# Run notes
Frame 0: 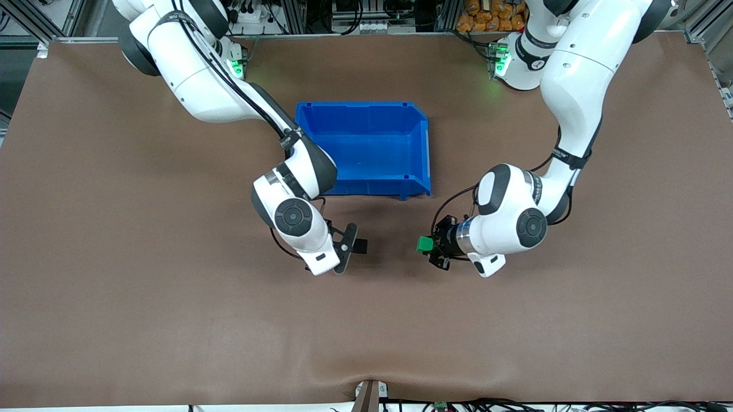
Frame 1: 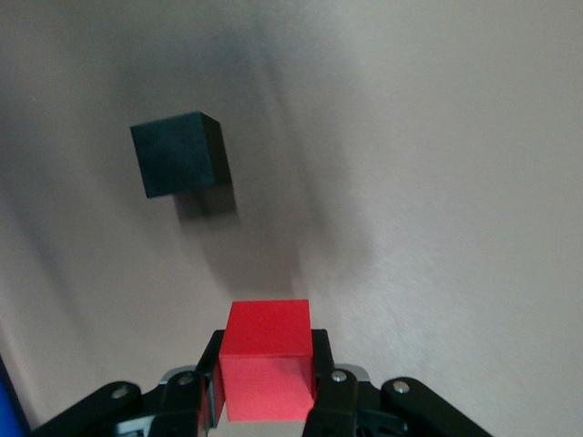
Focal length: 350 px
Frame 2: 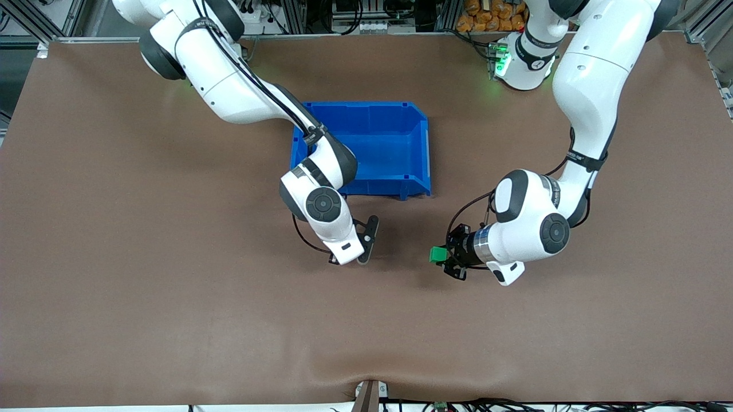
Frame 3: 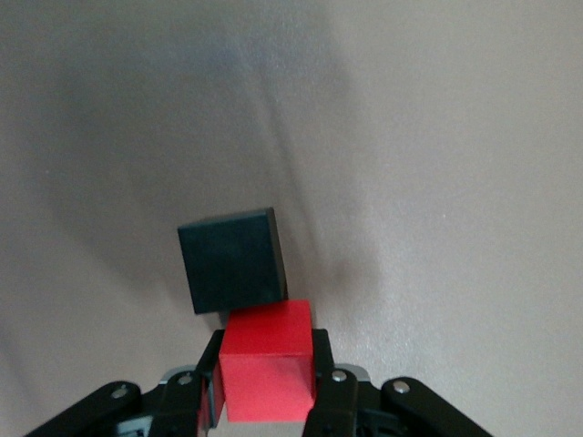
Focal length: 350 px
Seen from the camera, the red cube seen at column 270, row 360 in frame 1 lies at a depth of 126 mm.
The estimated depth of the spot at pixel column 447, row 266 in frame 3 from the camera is 162 mm.
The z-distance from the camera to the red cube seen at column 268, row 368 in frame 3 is 127 mm.
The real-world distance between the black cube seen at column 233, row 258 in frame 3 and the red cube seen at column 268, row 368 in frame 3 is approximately 43 mm.
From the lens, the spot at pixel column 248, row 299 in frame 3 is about 123 mm away.
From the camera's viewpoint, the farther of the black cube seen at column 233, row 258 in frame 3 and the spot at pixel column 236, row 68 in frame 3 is the spot at pixel column 236, row 68 in frame 3.
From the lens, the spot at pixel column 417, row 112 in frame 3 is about 156 mm away.
